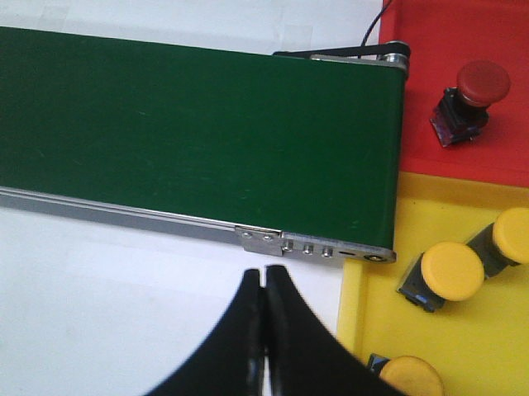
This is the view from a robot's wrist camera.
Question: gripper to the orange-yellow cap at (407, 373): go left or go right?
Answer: right

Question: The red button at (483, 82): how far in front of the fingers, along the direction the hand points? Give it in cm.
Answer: 22.1 centimetres

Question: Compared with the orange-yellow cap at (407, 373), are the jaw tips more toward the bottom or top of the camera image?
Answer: top

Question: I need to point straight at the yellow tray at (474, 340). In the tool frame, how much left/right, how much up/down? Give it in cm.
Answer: right 15.8 centimetres / down 14.8 centimetres

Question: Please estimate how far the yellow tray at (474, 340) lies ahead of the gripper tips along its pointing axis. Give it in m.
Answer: 0.156 metres

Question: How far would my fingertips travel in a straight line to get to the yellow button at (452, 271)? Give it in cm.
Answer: 18.9 centimetres

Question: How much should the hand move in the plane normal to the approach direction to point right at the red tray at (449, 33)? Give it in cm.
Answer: right 18.5 centimetres / up 7.2 centimetres

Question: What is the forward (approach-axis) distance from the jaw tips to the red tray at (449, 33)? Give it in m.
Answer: 0.350 metres

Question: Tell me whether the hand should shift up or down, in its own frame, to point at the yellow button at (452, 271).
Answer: down

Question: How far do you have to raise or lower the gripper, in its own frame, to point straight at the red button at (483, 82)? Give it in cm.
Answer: up 3.8 centimetres

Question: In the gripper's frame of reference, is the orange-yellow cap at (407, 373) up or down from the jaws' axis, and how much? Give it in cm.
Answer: down 11.6 centimetres

